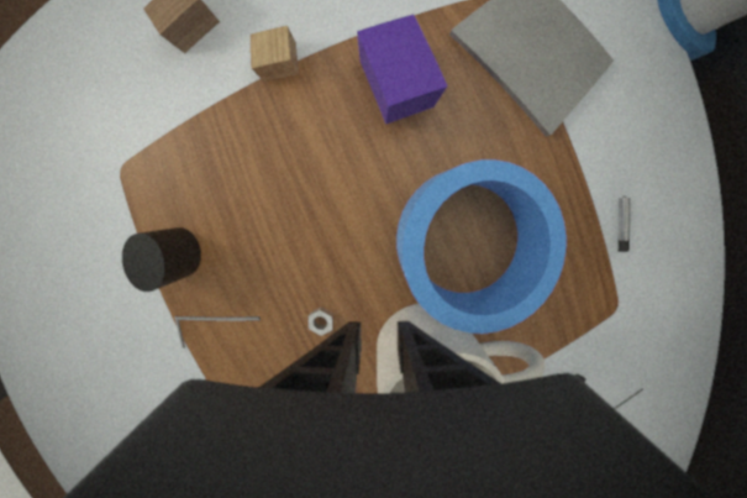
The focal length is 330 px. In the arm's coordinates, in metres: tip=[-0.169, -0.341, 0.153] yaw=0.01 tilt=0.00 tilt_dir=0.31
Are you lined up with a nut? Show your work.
Nut: at (316, 325)
Where the gripper would land: (377, 287)
Offset right in the picture ≈ -0.043 m
Offset up in the picture ≈ -0.027 m
Picture right, in the arm's axes = (cos(yaw), sin(yaw)) = (cos(0.01), sin(0.01)) = (1.000, 0.010)
Picture up, in the arm's axes = (-sin(yaw), cos(yaw)) = (-0.010, 1.000)
Move = offset right × picture right + offset up × picture up = -0.043 × (1.000, 0.010) + (-0.027) × (-0.010, 1.000) = (-0.043, -0.027) m
Target = tip + move = (-0.169, -0.341) + (-0.043, -0.027) = (-0.212, -0.368) m
Distance to move = √((-0.043)² + (-0.027)²) = 0.051 m
Lined up (within 0.02 m)? 0.051 ≥ 0.02, so no
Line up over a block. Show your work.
Block: at (400, 68)
Where the gripper would land: (377, 287)
Offset right in the picture ≈ 0.013 m
Offset up in the picture ≈ 0.133 m
Picture right, in the arm's axes = (cos(yaw), sin(yaw)) = (cos(0.01), sin(0.01)) = (1.000, 0.010)
Picture up, in the arm's axes = (-sin(yaw), cos(yaw)) = (-0.010, 1.000)
Move = offset right × picture right + offset up × picture up = 0.013 × (1.000, 0.010) + 0.133 × (-0.010, 1.000) = (0.012, 0.133) m
Target = tip + move = (-0.169, -0.341) + (0.012, 0.133) = (-0.157, -0.208) m
Distance to move = √(0.012² + 0.133²) = 0.134 m
Lined up already (within 0.02 m)? 0.134 ≥ 0.02, so no
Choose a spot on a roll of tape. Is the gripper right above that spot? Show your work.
Roll of tape: at (525, 266)
Where the gripper would land: (377, 287)
Offset right in the picture ≈ 0.096 m
Offset up in the picture ≈ 0.016 m
Picture right, in the arm's axes = (cos(yaw), sin(yaw)) = (cos(0.01), sin(0.01)) = (1.000, 0.010)
Picture up, in the arm's axes = (-sin(yaw), cos(yaw)) = (-0.010, 1.000)
Move = offset right × picture right + offset up × picture up = 0.096 × (1.000, 0.010) + 0.016 × (-0.010, 1.000) = (0.096, 0.017) m
Target = tip + move = (-0.169, -0.341) + (0.096, 0.017) = (-0.073, -0.324) m
Distance to move = √(0.096² + 0.017²) = 0.097 m
Lined up (within 0.02 m)? 0.097 ≥ 0.02, so no
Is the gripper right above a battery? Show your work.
Battery: at (624, 224)
Where the gripper would land: (377, 287)
Offset right in the picture ≈ 0.195 m
Offset up in the picture ≈ 0.039 m
Picture right, in the arm's axes = (cos(yaw), sin(yaw)) = (cos(0.01), sin(0.01)) = (1.000, 0.010)
Picture up, in the arm's axes = (-sin(yaw), cos(yaw)) = (-0.010, 1.000)
Move = offset right × picture right + offset up × picture up = 0.195 × (1.000, 0.010) + 0.039 × (-0.010, 1.000) = (0.195, 0.041) m
Target = tip + move = (-0.169, -0.341) + (0.195, 0.041) = (0.026, -0.300) m
Distance to move = √(0.195² + 0.041²) = 0.199 m
Lined up (within 0.02 m)? 0.199 ≥ 0.02, so no
